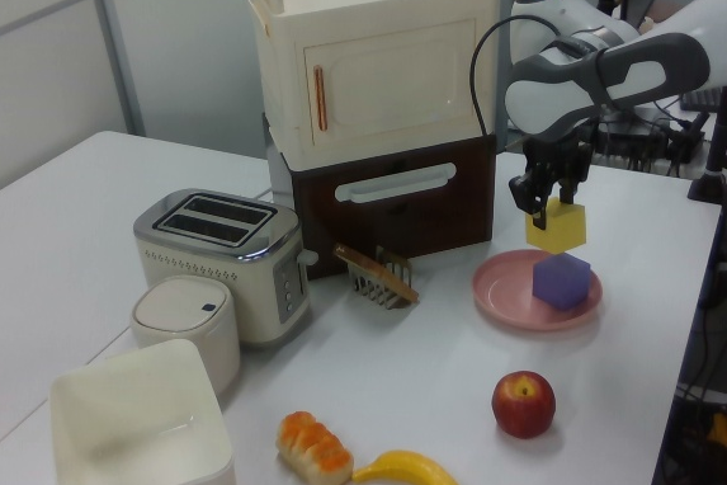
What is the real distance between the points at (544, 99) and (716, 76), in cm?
18.3
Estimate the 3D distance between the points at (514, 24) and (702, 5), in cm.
27.8
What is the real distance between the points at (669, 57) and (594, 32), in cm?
18.4
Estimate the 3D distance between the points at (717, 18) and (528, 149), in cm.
38.6
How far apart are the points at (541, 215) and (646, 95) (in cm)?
38.3
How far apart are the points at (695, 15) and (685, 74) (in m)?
0.053
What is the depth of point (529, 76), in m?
0.871
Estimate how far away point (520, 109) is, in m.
0.891
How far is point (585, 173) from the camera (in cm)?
113.8
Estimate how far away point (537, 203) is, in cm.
111.8
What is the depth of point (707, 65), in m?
0.718
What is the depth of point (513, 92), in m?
0.893
